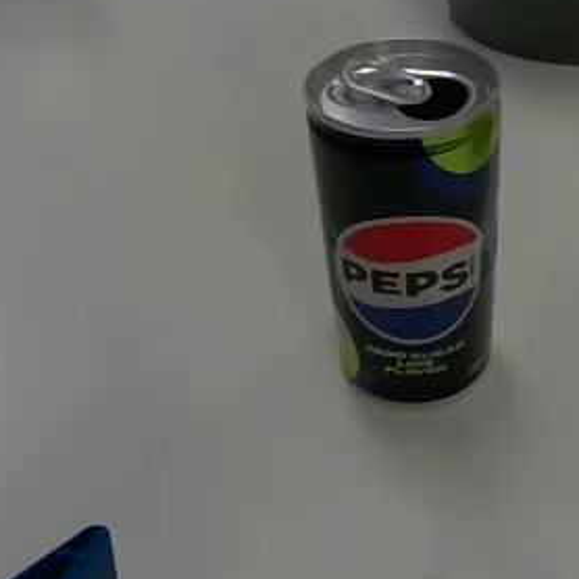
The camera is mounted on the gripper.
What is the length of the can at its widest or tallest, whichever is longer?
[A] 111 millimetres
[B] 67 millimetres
A
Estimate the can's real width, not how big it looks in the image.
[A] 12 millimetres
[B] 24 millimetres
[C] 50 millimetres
C
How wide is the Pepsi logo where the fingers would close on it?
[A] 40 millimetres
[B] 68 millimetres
A
